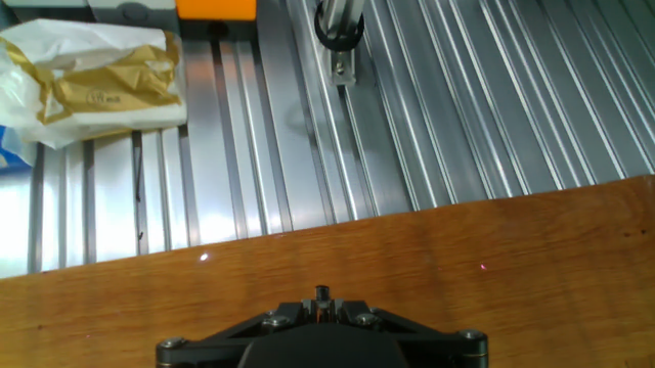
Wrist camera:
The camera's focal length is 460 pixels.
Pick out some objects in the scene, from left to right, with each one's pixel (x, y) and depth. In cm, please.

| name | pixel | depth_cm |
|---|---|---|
| blue plastic package | [14, 154] | 37.1 |
| white and gold package | [62, 84] | 36.3 |

